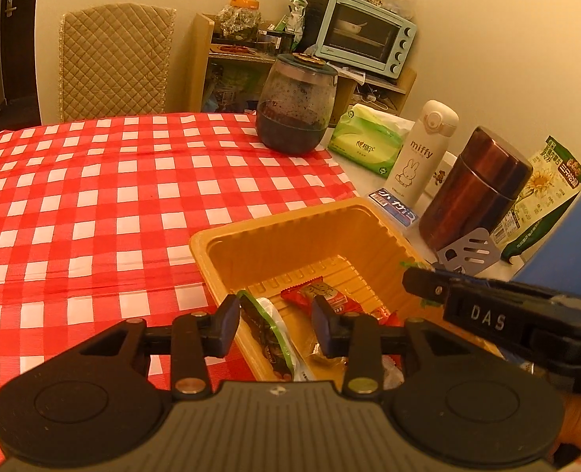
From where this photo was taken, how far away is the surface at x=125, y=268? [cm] 25.8 cm
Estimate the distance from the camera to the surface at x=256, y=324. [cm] 23.1 cm
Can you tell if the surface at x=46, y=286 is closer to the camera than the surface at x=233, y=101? yes
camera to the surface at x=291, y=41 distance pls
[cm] 96.1 cm
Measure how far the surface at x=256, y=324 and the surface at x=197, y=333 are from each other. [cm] 15.2 cm
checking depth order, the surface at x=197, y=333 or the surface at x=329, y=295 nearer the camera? the surface at x=197, y=333
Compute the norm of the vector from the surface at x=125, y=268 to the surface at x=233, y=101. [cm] 113.9 cm
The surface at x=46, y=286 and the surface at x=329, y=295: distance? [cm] 27.8 cm
